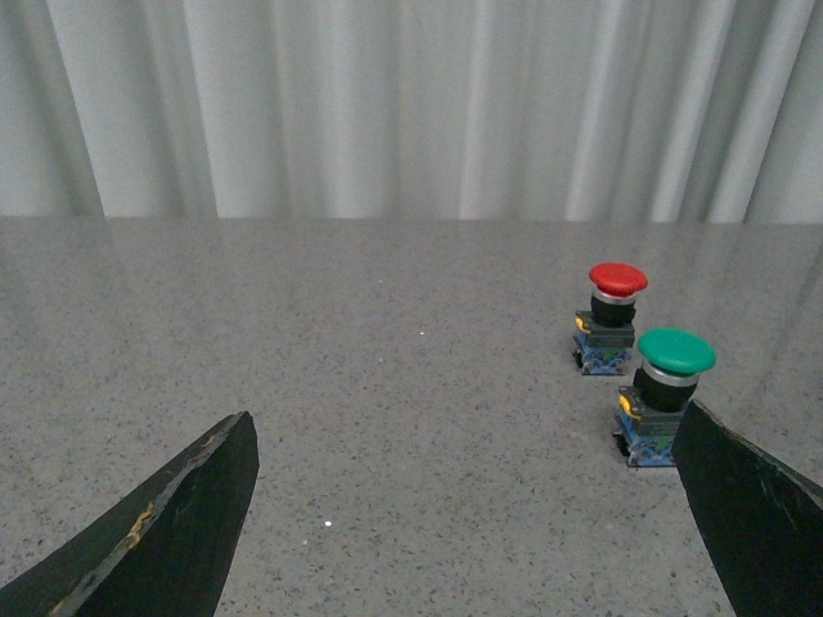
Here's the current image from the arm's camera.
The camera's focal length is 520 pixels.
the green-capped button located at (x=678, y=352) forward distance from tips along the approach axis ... 5.6 inches
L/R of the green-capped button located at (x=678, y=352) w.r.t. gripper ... right
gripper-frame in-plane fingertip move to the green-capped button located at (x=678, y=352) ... right by 5.1 inches / down by 3.1 inches
